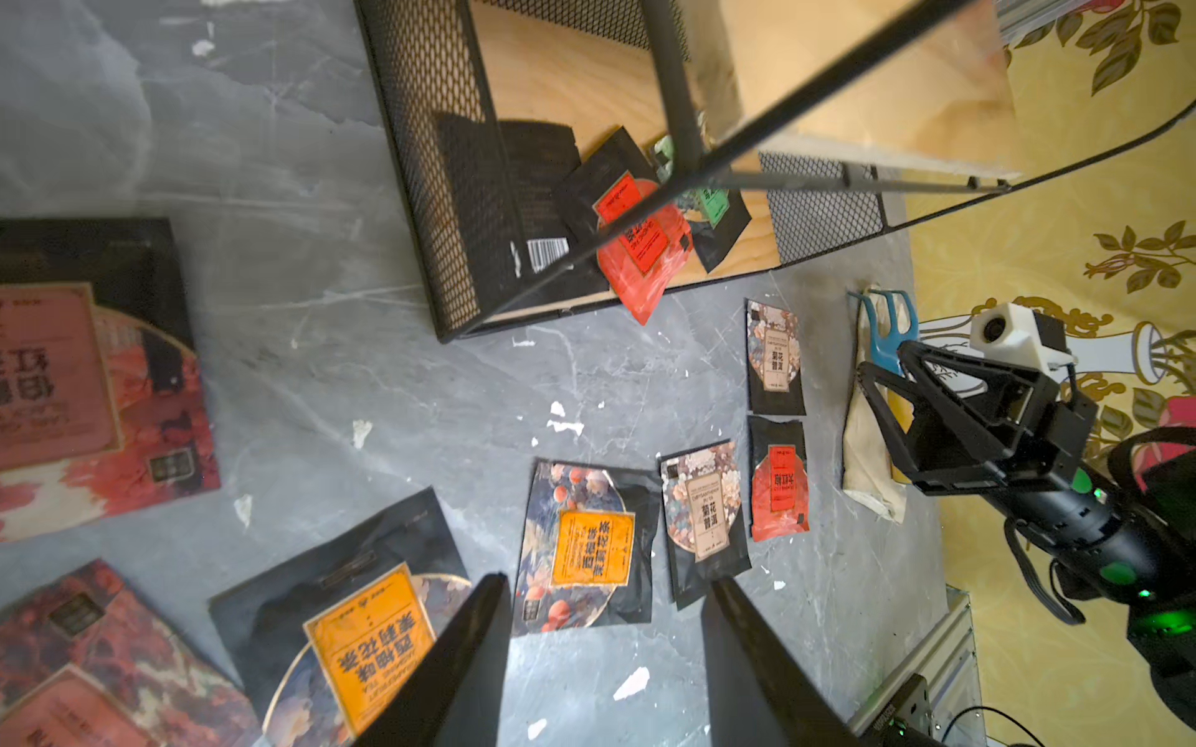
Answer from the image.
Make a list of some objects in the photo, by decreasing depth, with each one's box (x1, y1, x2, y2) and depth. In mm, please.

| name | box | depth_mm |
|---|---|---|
| tea packet | [746, 300, 805, 416] | 361 |
| tea packet | [749, 416, 810, 542] | 342 |
| green packet | [650, 136, 751, 272] | 305 |
| tea packet | [660, 441, 751, 609] | 287 |
| tea packet | [512, 460, 660, 636] | 234 |

